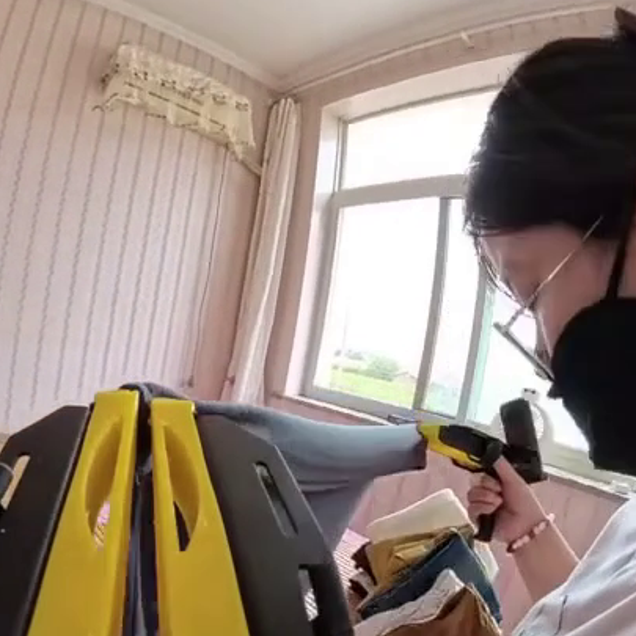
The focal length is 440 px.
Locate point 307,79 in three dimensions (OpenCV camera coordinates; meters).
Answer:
(0.028, -1.717, 3.049)

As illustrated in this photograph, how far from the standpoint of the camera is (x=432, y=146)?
270.3cm

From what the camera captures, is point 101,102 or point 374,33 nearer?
point 101,102

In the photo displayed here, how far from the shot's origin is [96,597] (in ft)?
0.177

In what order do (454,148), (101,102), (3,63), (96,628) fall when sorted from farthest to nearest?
1. (454,148)
2. (101,102)
3. (3,63)
4. (96,628)

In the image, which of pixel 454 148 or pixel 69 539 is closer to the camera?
pixel 69 539

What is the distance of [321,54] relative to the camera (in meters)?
2.922

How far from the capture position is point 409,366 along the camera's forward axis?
8.011ft

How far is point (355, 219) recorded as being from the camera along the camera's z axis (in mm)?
2915

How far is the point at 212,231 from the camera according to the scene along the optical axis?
8.932ft

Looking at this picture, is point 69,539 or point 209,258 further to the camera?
point 209,258

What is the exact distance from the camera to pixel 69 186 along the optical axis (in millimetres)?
1980

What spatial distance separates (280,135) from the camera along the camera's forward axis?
2978 millimetres

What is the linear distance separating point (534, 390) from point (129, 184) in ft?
7.405

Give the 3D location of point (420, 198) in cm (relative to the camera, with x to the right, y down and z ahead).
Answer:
(62.5, -69.7, 263.9)

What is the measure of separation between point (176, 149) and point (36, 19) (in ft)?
3.668

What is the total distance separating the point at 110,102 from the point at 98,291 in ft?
3.433

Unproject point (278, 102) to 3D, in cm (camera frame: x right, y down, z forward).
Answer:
(-19.2, -155.9, 308.2)

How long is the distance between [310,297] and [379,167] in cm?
98.2

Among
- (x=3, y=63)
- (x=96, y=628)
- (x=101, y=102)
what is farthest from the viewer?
(x=101, y=102)

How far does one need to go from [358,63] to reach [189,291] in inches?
74.79

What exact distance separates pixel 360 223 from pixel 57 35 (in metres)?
2.098

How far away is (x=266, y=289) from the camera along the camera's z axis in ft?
9.024
